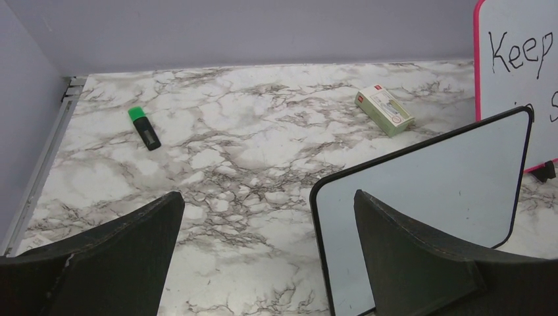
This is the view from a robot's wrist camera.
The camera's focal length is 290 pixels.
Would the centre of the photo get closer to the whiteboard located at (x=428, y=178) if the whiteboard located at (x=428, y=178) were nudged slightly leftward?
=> Yes
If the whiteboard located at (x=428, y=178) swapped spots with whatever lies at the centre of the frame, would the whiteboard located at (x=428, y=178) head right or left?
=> Left
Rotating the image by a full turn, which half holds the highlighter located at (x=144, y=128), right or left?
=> Left
